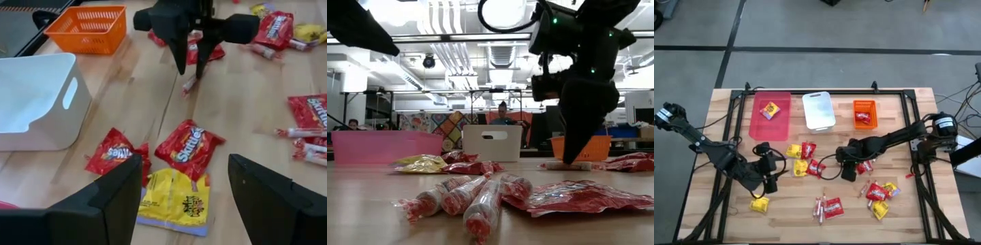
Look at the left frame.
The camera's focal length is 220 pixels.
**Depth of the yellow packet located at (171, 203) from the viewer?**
254 millimetres.

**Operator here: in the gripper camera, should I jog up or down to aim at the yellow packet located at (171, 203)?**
Down from the camera's view.

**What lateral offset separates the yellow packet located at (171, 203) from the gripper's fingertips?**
Probably 5 millimetres to the left.

